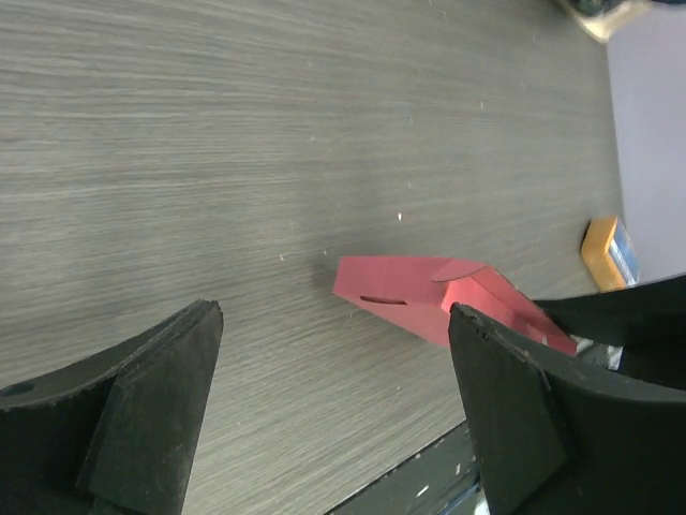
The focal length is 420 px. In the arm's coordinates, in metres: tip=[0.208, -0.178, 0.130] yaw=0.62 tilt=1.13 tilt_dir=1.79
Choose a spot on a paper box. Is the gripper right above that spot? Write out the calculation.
Paper box: pixel (408, 290)
Spot straight below the gripper: (208, 309)
Offset right in the picture ~ 0.076 m
Offset up in the picture ~ 0.011 m
Picture right, in the arm's axes = (cos(yaw), sin(yaw)) = (cos(0.62), sin(0.62)) = (0.814, 0.581)
Picture up, in the arm's axes = (-sin(yaw), cos(yaw)) = (-0.581, 0.814)
Move = offset right * picture right + offset up * picture up = 0.076 * (0.814, 0.581) + 0.011 * (-0.581, 0.814) = (0.055, 0.053) m
New position = tip + move = (0.208, -0.178) + (0.055, 0.053) = (0.263, -0.125) m
Distance to move = sqrt(0.055**2 + 0.053**2) = 0.076 m
Lined up (within 0.02 m)? 0.076 >= 0.02, so no
